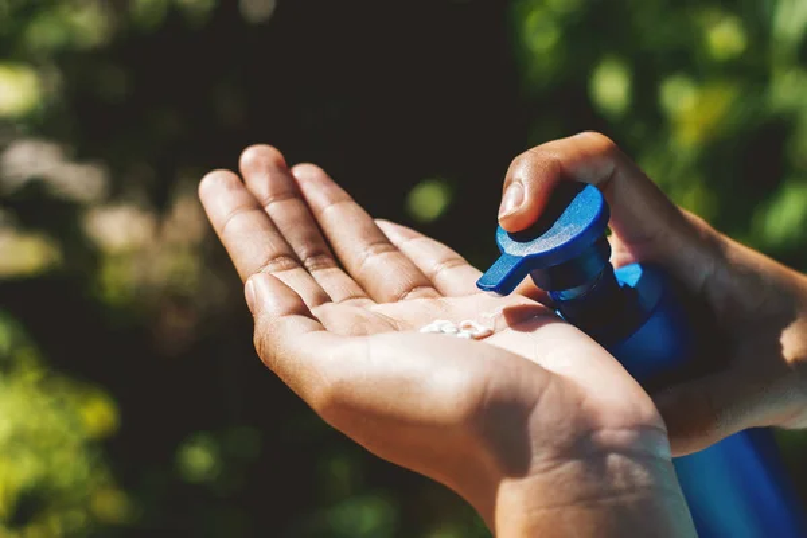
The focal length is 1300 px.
the bottle neck at pixel x=596, y=305 width - 0.03 metres.
